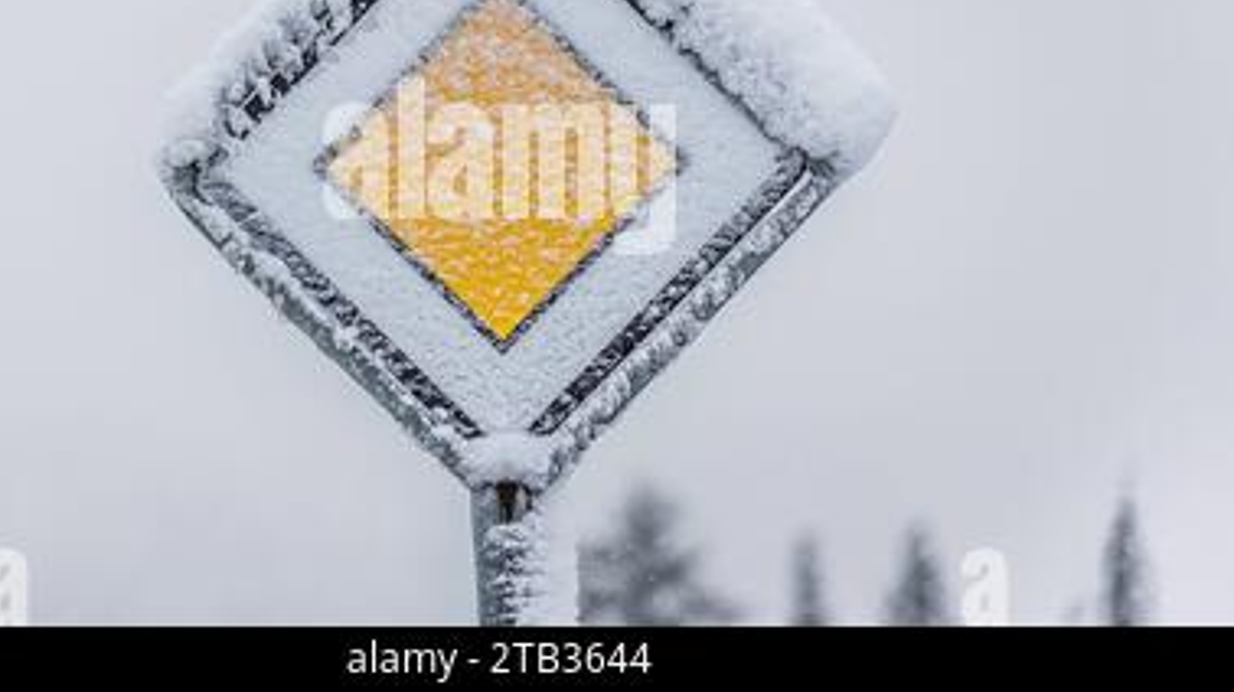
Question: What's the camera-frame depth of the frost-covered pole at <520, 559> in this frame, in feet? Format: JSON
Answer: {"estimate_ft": 9.9}

